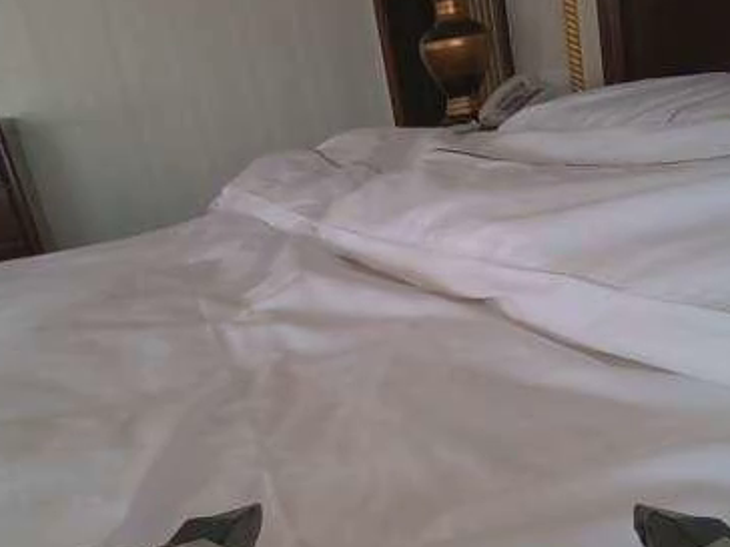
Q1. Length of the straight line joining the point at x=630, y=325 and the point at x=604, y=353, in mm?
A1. Around 36 millimetres, point to point.

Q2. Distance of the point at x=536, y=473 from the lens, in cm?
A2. Close to 39.3 centimetres.

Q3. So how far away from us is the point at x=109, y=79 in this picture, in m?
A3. Approximately 3.248 metres.

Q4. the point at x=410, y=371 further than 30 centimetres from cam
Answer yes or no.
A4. yes

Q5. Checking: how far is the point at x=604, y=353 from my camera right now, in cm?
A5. The depth is 51.3 centimetres.

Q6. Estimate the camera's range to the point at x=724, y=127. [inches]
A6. Depth: 27.5 inches.

